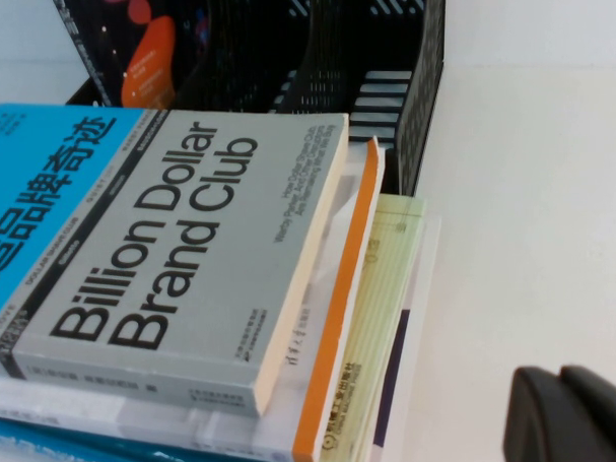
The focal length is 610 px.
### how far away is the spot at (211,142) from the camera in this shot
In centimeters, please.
34.5 centimeters

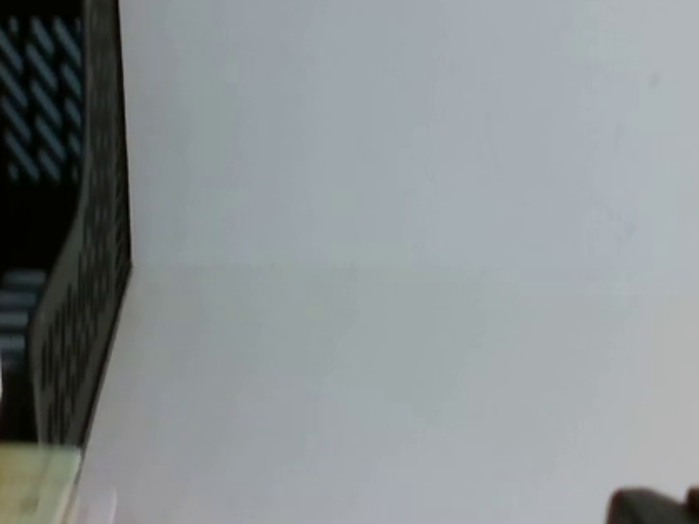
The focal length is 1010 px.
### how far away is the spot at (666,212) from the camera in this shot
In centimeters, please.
61.6 centimeters

